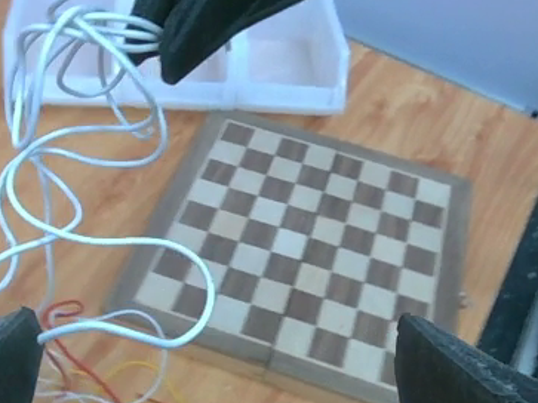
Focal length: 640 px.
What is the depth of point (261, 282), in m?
0.558
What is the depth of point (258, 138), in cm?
67.3
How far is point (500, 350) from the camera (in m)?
0.588
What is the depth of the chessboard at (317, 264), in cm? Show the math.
Physical size ≈ 28.6 cm
Edges: (152, 215), (458, 306)
Size in the image = √((458 - 152)² + (306 - 215)²) = 319 px
Distance from the camera = focal length · physical size / size in the image = 640 · 28.6 / 319 = 57.4 cm
